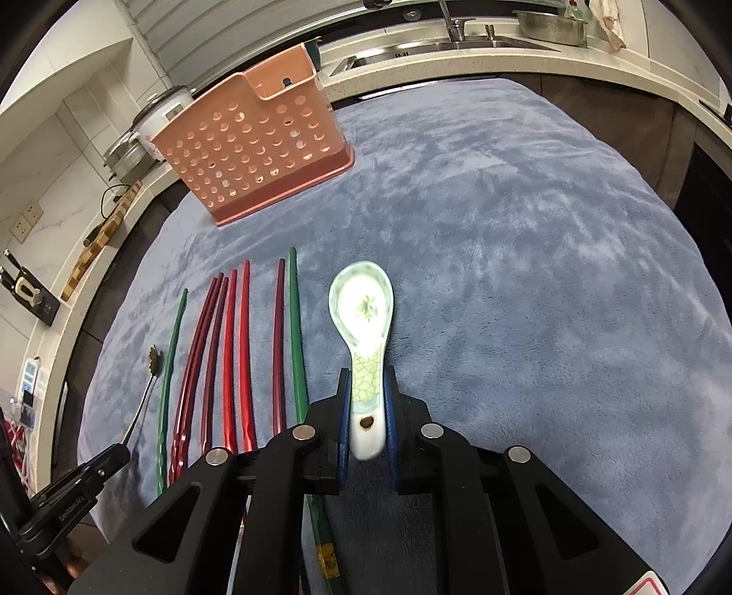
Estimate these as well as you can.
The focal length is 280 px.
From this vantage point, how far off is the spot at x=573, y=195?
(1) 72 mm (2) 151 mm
2
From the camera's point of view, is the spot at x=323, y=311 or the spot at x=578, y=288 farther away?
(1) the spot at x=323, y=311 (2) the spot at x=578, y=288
1
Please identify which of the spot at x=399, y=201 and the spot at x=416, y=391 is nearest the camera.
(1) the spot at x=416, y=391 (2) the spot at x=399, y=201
1
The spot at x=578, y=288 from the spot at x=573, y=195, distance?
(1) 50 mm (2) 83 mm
2
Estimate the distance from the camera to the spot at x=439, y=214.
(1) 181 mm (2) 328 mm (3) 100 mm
1
